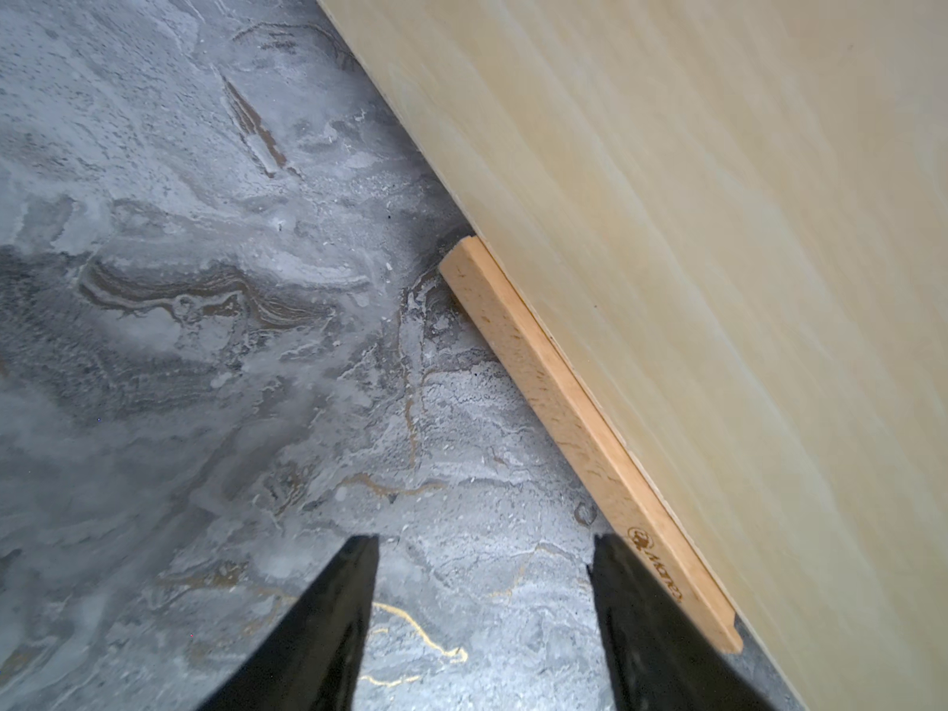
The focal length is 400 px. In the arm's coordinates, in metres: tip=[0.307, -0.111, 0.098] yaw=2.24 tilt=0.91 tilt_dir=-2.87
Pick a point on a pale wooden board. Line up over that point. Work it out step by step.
Pale wooden board: at (593, 450)
Where the gripper would land: (397, 530)
Offset right in the image ≈ 0.070 m
Offset up in the image ≈ 0.029 m
Image right, in the arm's axes = (cos(yaw), sin(yaw)) = (cos(2.24), sin(2.24)) = (-0.620, 0.784)
Image up, in the arm's axes = (-sin(yaw), cos(yaw)) = (-0.784, -0.620)
Move = offset right × image right + offset up × image up = 0.070 × (-0.620, 0.784) + 0.029 × (-0.784, -0.620) = (-0.066, 0.037) m
Goal = tip + move = (0.307, -0.111) + (-0.066, 0.037) = (0.241, -0.074) m
Distance to move = √((-0.066)² + 0.037²) = 0.076 m
Lined up to begin with (within 0.02 m)? 0.076 ≥ 0.02, so no
